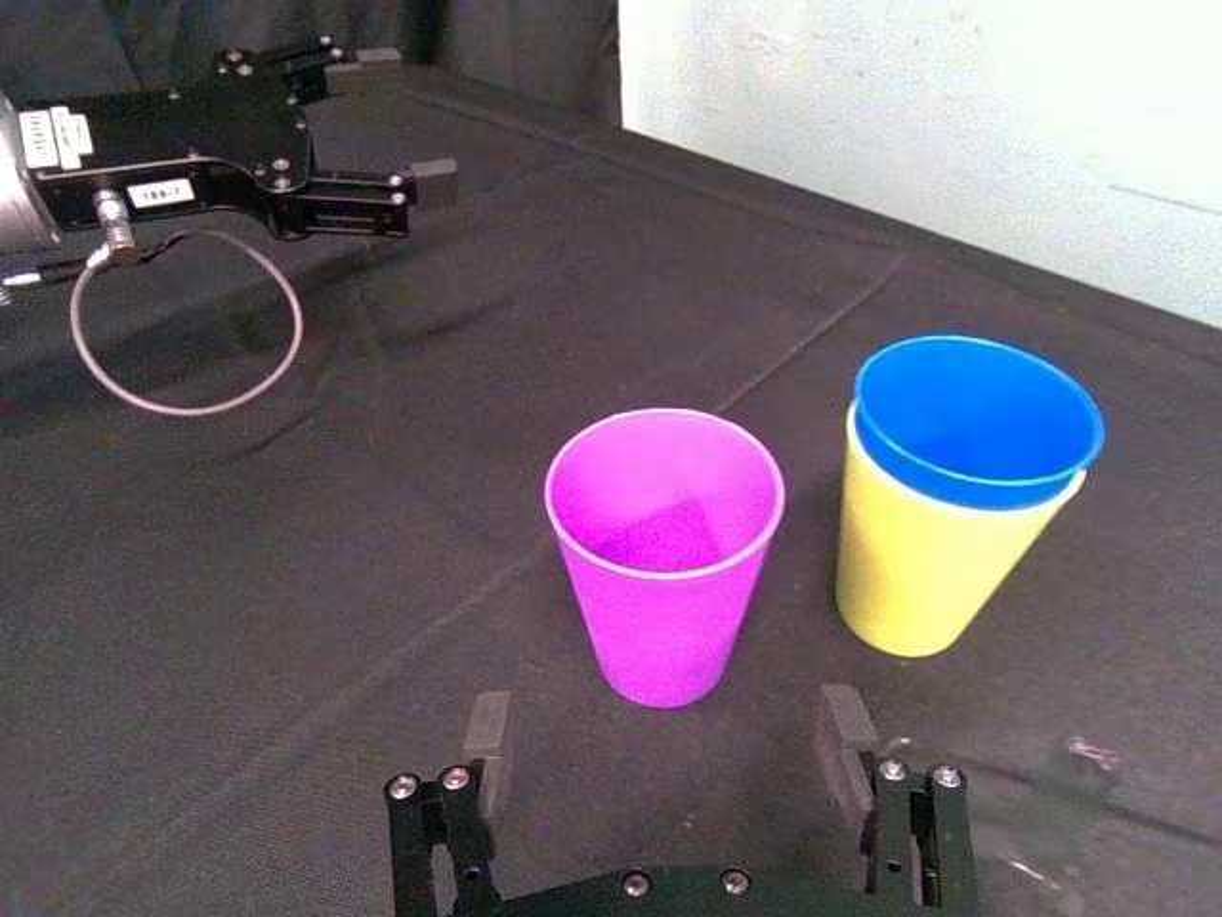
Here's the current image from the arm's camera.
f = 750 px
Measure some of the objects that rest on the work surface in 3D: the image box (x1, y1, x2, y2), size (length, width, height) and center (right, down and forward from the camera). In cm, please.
1. yellow plastic cup: [836, 401, 1086, 657], [6.0, 2.1, 7.9], [9.2, 3.7, 22.8] cm
2. pink plastic cup: [544, 409, 785, 707], [6.2, 6.2, 8.1], [1.5, 3.6, 23.2] cm

